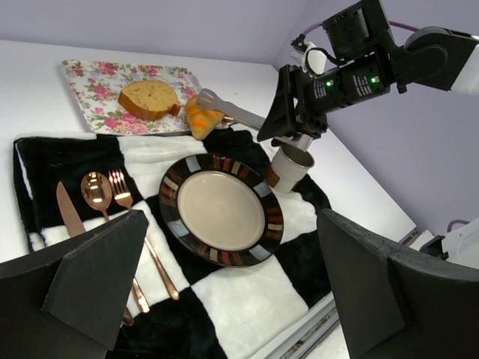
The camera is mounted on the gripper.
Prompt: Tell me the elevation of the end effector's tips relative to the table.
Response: The drop is 27.2 cm.

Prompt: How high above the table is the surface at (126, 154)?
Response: Its height is 1.8 cm.

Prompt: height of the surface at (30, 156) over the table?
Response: Its height is 2.1 cm.

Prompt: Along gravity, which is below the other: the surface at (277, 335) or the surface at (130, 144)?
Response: The surface at (277, 335) is lower.

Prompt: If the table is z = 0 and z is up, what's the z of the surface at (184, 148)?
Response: Its height is 2.4 cm.

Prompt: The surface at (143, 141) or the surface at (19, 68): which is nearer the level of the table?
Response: It's the surface at (19, 68).

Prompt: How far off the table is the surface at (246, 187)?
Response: It's 1.8 cm up.

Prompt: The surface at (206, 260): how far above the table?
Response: It's 2.5 cm up.

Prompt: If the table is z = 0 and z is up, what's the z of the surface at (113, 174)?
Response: Its height is 1.5 cm.

